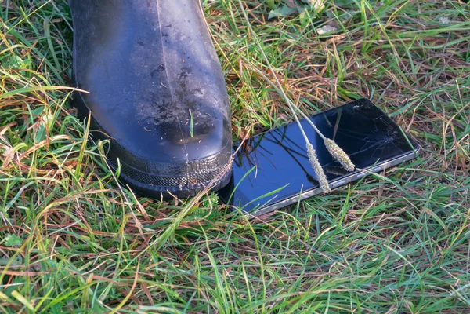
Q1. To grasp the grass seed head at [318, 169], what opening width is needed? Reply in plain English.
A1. The grass seed head at [318, 169]: about 0.6 centimetres.

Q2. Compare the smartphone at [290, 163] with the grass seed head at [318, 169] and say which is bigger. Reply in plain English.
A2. the smartphone

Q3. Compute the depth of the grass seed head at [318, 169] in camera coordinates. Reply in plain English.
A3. Roughly 58.7 centimetres.

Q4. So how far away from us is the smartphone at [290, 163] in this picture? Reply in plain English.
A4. I'd estimate 63.0 centimetres.

